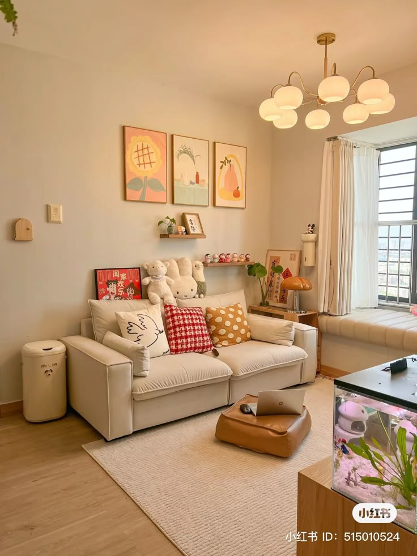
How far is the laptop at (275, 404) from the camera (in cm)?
261.5
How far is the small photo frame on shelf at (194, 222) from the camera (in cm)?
397.5
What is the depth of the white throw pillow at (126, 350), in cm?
274.4
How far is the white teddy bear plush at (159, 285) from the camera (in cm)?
361.5
